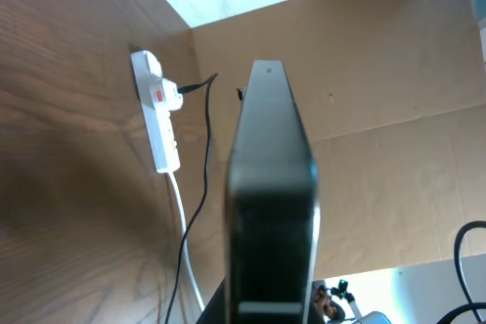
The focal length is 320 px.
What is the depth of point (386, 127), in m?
0.91
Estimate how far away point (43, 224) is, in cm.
28.8
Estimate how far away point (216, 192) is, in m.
0.89
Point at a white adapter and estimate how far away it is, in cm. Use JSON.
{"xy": [161, 99], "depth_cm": 51.2}
